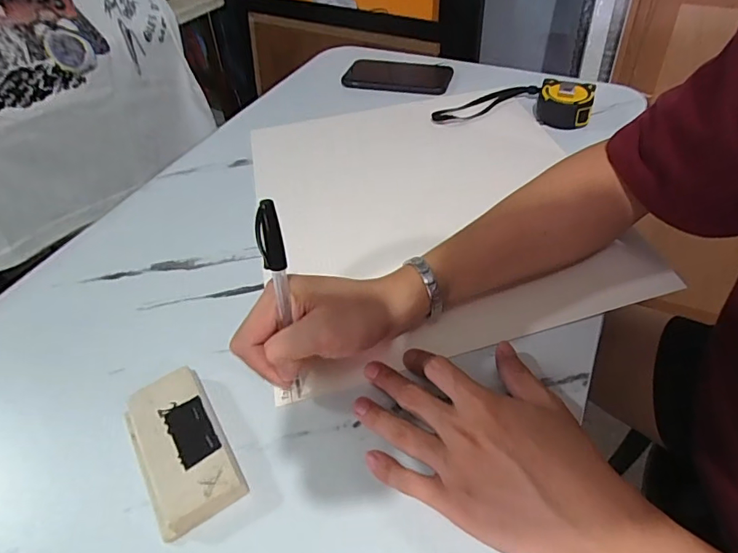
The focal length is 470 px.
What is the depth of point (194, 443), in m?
0.298
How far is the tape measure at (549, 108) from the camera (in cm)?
59.6
